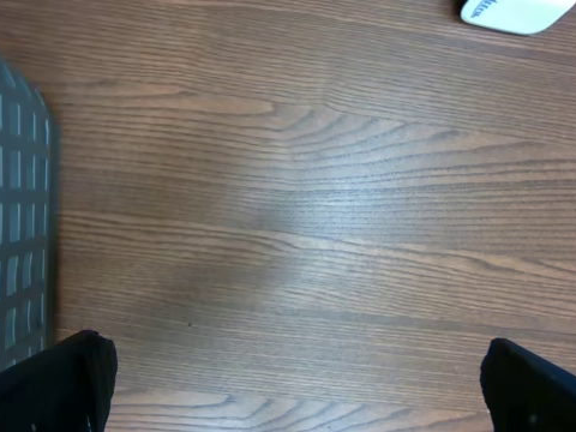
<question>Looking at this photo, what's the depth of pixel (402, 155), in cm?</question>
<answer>38.0 centimeters</answer>
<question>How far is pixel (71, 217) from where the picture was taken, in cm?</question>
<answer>36.0 centimeters</answer>
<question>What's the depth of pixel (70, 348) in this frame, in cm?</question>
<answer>8.2 centimeters</answer>
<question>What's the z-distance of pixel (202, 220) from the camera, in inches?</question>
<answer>14.5 inches</answer>
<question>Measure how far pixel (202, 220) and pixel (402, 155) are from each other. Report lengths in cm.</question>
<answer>20.3 centimeters</answer>
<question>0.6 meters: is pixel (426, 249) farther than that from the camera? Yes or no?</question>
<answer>No</answer>
